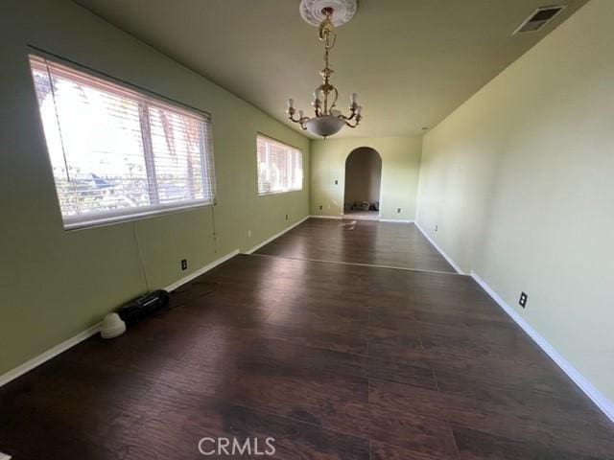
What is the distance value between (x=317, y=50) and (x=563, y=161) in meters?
2.17

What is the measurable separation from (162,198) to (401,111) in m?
4.09

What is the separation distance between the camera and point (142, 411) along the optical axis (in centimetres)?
133

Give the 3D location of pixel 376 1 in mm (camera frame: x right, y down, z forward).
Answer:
(465, -1530, 1626)

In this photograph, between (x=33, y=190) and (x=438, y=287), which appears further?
(x=438, y=287)

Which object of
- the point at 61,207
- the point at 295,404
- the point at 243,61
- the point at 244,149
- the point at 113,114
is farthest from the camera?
the point at 244,149

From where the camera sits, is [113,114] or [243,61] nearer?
[113,114]

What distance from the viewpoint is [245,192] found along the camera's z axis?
405 cm

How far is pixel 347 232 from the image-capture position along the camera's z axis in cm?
589

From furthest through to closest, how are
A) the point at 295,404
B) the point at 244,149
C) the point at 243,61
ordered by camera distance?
the point at 244,149
the point at 243,61
the point at 295,404

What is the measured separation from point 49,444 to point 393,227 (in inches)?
258

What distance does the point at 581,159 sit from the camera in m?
1.59

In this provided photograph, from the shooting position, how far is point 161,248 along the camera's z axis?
2574 mm

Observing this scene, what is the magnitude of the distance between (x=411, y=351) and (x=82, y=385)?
2.18 m

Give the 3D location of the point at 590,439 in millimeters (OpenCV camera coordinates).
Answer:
(1410, 1043, 1210)

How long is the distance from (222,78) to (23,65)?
183 cm

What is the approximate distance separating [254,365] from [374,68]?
10.00ft

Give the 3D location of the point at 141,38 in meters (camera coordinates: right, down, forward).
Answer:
(-1.47, -1.70, 2.16)

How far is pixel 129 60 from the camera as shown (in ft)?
6.94

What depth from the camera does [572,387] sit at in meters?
1.51

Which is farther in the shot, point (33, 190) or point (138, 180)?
point (138, 180)

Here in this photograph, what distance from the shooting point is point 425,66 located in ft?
8.48

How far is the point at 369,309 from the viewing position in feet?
7.84
